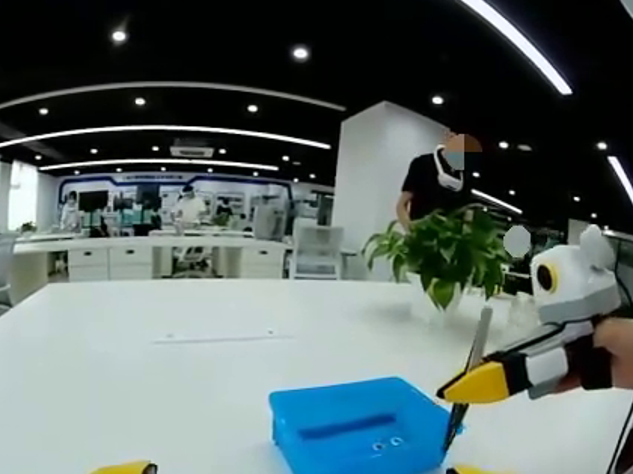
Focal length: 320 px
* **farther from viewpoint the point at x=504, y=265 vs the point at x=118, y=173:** The point at x=118, y=173.
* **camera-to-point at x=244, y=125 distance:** 498 cm.
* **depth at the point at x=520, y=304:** 64 cm.
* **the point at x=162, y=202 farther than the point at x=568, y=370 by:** 486 cm.
